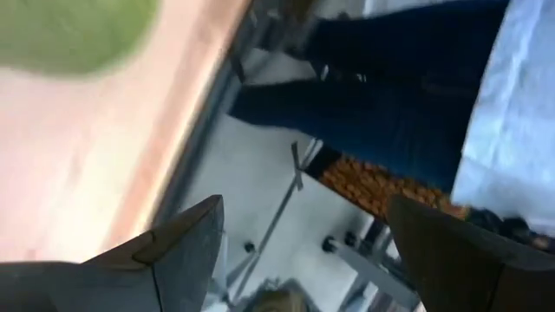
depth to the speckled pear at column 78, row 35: 5.0 in
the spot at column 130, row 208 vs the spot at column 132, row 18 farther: the spot at column 130, row 208
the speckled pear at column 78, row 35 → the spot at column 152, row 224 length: 5.1 in
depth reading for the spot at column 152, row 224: 8.0 in
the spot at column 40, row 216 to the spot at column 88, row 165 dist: 1.4 in
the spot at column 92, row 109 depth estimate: 5.7 in
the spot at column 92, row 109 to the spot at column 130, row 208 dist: 2.8 in
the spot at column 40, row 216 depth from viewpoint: 5.8 in
